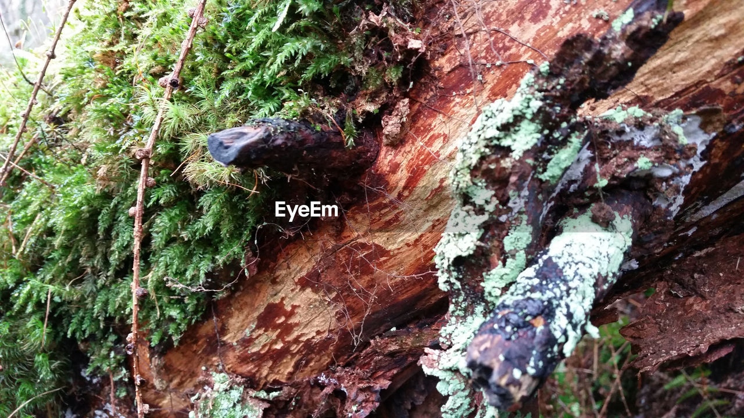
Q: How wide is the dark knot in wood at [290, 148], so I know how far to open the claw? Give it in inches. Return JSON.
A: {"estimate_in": 0.8}
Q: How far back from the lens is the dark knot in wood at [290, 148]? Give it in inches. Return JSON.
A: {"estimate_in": 8.1}
